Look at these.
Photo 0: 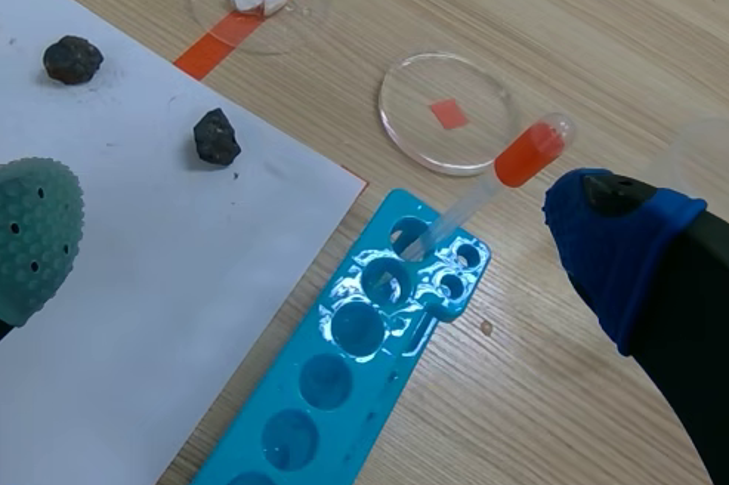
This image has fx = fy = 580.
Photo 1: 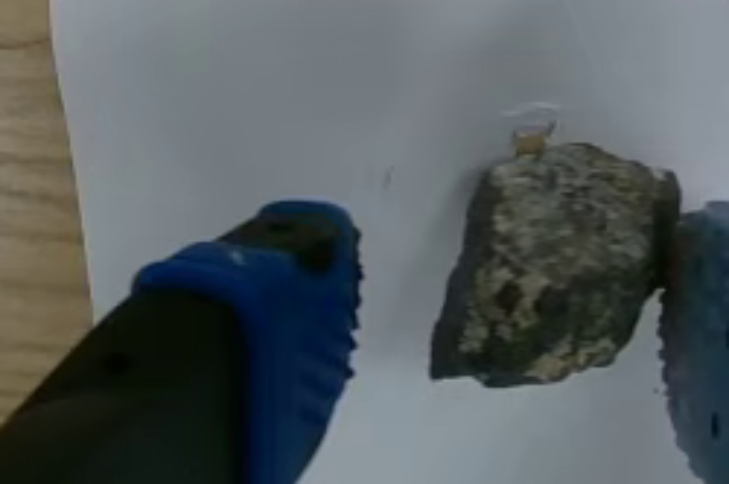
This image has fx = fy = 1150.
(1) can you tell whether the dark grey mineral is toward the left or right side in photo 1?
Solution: right
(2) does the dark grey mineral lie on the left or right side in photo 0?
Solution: left
